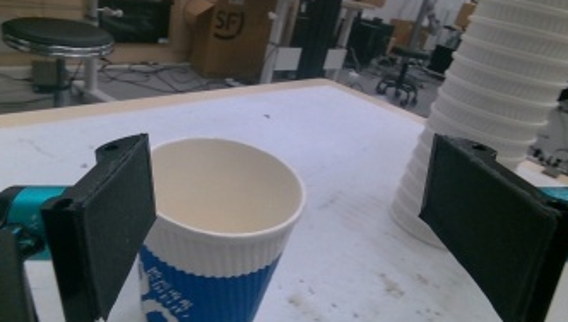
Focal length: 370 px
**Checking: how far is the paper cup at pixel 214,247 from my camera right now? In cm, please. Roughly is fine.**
13 cm

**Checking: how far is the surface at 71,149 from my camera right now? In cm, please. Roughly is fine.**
32 cm

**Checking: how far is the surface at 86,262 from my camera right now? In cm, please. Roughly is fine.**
7 cm

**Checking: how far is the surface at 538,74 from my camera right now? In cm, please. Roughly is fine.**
26 cm

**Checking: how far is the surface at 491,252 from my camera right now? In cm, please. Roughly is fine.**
8 cm

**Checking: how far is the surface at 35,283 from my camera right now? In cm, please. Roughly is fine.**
20 cm

